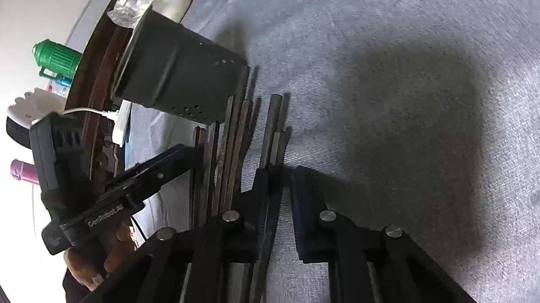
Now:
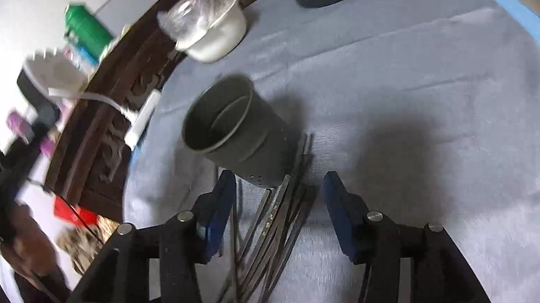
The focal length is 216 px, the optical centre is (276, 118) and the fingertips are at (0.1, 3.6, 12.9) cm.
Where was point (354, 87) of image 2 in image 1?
out of view
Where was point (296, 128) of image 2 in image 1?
[240, 51]
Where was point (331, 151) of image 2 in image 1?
[278, 53]
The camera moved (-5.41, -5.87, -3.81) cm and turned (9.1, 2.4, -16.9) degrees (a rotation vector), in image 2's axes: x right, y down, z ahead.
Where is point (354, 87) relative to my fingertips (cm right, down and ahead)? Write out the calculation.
Match in image 1: out of view, so can't triangulate
Depth ≈ 24.9 cm
Right of the camera ≈ 9.6 cm
Down from the camera ≈ -3.8 cm
From the fingertips = (right, down, depth) - fingertips = (9.6, -3.8, 24.9) - (0.1, 3.6, 12.9) = (9.5, -7.4, 12.0) cm
If I closed now, would that point be between the fingertips? no
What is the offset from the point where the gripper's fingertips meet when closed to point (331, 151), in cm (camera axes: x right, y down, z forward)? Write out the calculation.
Match in image 1: (278, 53)
Lens distortion: small
Corrected for the turn = (278, 53) rotated by (-9.1, -2.4, 16.9) degrees = (282, 91)
Disparity in y = 91 - 151 = -60 px
Pixels from centre = 91 - 118 = -27 px
Depth = (focal length × move down - pixels from centre × move ahead) / disparity = (216 × (-5.87) - (-27) × (-3.81)) / (-60) = (-1267.92 - 102.87) / (-60) = -1370.79 / (-60) = 22.8 cm
Right of the camera ≈ 6.0 cm
Down from the camera ≈ 3.6 cm
From the fingertips = (right, down, depth) - fingertips = (6.0, 3.6, 22.8) - (0.1, 3.6, 12.9) = (5.9, 0.0, 9.9) cm
If I closed now, would that point be between the fingertips? no
